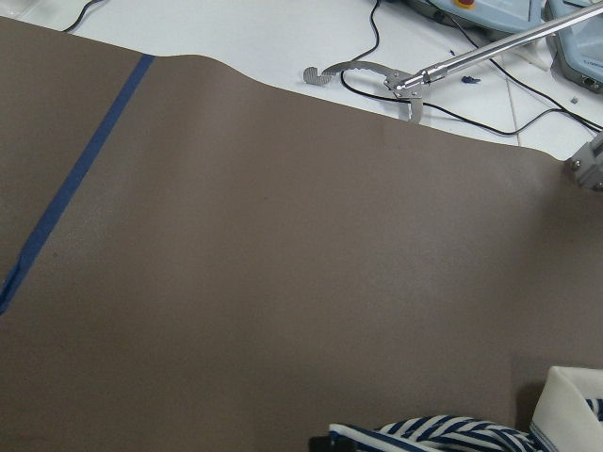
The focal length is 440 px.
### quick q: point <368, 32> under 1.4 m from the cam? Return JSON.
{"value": true}

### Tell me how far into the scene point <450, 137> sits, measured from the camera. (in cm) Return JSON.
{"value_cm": 37}

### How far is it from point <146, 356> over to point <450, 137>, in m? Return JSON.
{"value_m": 0.29}

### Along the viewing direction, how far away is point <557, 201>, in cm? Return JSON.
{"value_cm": 35}

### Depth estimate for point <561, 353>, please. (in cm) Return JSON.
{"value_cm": 28}

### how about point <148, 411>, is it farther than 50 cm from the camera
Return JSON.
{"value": false}

